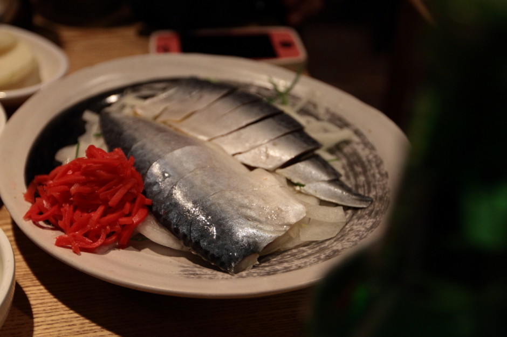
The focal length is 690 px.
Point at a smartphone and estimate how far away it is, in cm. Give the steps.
Pixel: (235, 43)
Edge pixels: (150, 39), (303, 47)
Size in pixels = √((303 - 150)² + (47 - 39)²) = 153 px
Actual size ≈ 12.6 cm
Distance from the camera = focal length × actual size / size in pixels = 690 × 12.6 / 153 = 56.8 cm
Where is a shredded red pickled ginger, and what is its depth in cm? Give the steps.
Pixel: (90, 200)
Edge pixels: (26, 212), (149, 199)
Size in pixels = √((149 - 26)² + (212 - 199)²) = 124 px
Actual size ≈ 6.5 cm
Distance from the camera = focal length × actual size / size in pixels = 690 × 6.5 / 124 = 36.2 cm
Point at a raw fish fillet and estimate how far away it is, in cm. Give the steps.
Pixel: (204, 192)
Edge pixels: (100, 116), (272, 240)
Size in pixels = √((272 - 100)² + (240 - 116)²) = 212 px
Actual size ≈ 11.4 cm
Distance from the camera = focal length × actual size / size in pixels = 690 × 11.4 / 212 = 37.1 cm
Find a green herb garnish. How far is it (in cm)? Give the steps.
Pixel: (285, 91)
Edge pixels: (271, 102), (302, 67)
Size in pixels = √((302 - 271)² + (102 - 67)²) = 47 px
Actual size ≈ 3.3 cm
Distance from the camera = focal length × actual size / size in pixels = 690 × 3.3 / 47 = 48.4 cm
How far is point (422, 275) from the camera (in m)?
0.216
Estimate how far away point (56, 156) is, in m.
0.415
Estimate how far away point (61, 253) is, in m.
0.340
